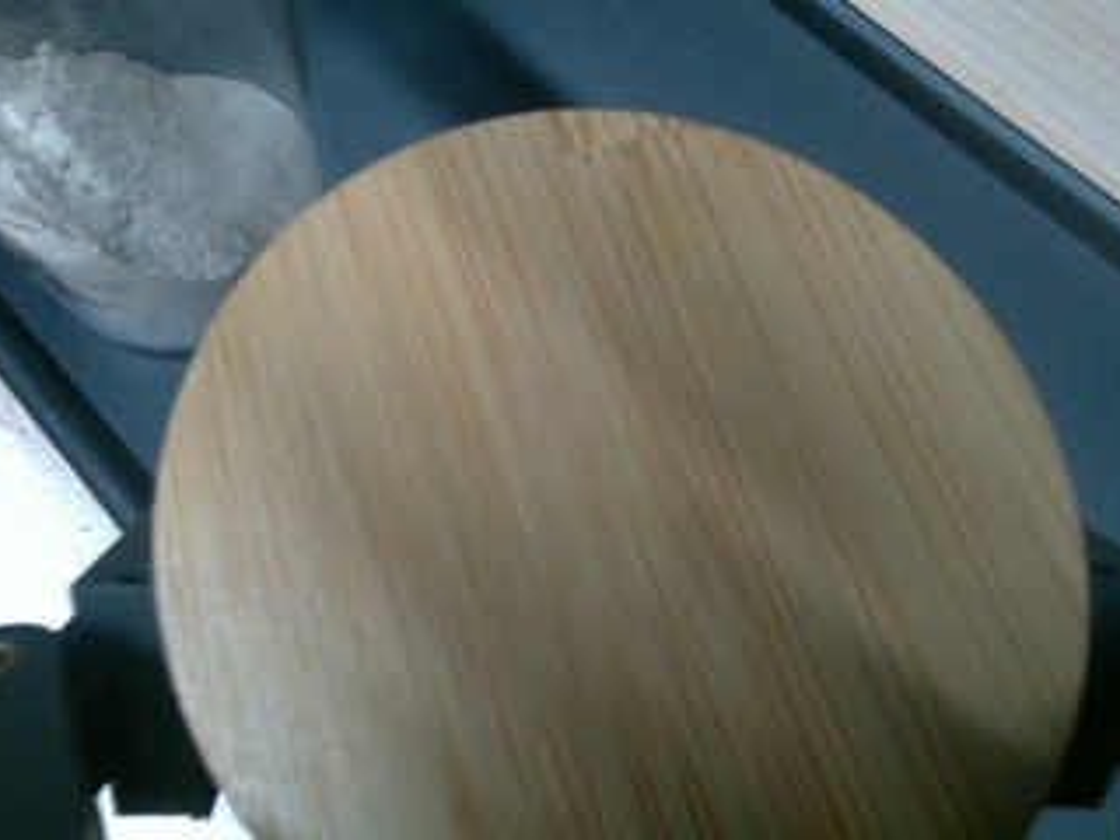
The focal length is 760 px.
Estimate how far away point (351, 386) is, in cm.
5.3
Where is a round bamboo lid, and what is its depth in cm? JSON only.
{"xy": [621, 491], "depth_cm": 5.1}
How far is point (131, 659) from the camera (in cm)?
7.0
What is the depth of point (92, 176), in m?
0.103
